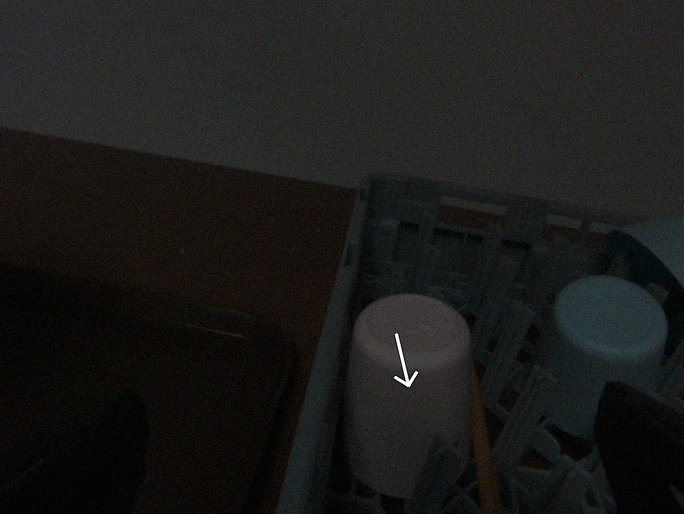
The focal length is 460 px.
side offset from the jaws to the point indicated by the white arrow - 20 mm right
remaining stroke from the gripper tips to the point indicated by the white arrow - 86 mm
